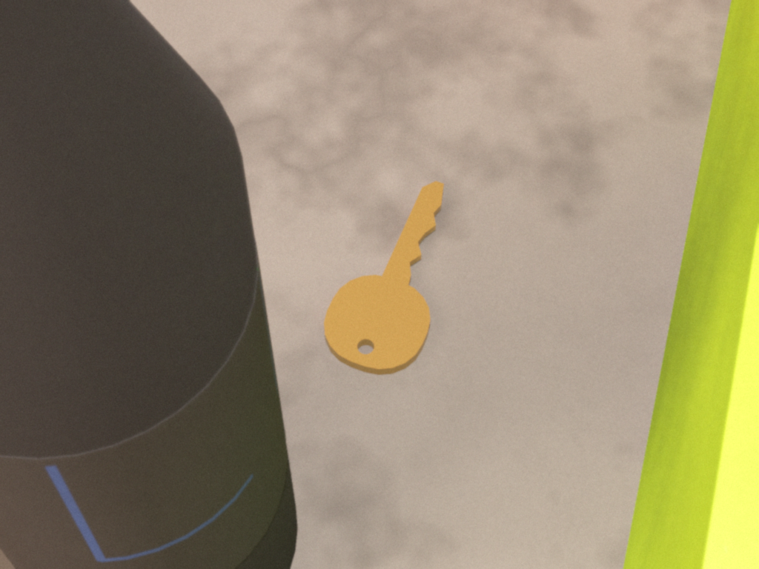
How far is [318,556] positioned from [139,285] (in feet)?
0.48

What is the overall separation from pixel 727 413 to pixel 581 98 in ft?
0.61

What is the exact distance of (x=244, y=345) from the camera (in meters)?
0.21

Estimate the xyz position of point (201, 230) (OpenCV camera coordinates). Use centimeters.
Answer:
(-2.3, -0.7, 18.3)

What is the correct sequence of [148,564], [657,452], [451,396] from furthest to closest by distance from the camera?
1. [451,396]
2. [657,452]
3. [148,564]

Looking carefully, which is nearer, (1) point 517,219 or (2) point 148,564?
(2) point 148,564

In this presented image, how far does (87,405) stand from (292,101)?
19.6cm

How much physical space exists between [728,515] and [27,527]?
111mm

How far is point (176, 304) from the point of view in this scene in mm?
183

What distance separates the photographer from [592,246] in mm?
350

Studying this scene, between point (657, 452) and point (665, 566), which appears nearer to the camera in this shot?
point (665, 566)

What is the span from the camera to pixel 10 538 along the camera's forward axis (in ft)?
0.78

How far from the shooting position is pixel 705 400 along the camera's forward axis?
0.23 metres

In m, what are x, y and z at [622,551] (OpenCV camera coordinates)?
(0.054, 0.059, 0.312)

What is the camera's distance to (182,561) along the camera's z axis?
0.25 meters

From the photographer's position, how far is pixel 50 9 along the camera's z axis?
0.491 ft

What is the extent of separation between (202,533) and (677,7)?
8.57 inches

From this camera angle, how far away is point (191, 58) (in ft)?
1.24

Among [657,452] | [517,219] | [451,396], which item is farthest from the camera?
[517,219]

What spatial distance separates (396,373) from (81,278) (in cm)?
16.8

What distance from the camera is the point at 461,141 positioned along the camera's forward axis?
36.6 cm

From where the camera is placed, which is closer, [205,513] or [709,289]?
[205,513]

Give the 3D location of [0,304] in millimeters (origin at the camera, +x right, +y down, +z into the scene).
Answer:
(-46, 2, 170)
